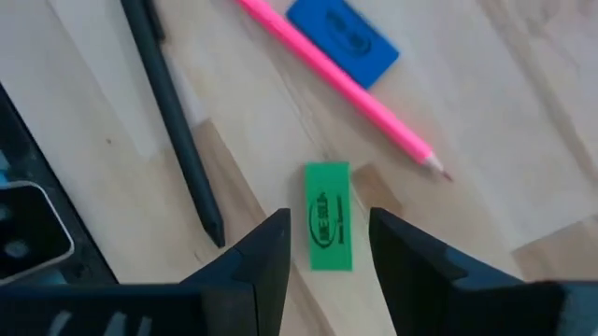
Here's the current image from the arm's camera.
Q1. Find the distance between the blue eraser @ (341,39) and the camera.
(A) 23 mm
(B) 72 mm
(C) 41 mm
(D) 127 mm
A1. (D)

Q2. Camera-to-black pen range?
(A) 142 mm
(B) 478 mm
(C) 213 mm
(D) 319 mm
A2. (A)

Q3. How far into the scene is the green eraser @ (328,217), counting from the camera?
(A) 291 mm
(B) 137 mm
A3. (B)

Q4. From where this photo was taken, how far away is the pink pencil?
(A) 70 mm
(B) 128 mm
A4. (B)

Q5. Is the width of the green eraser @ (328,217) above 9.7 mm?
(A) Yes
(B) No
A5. (A)

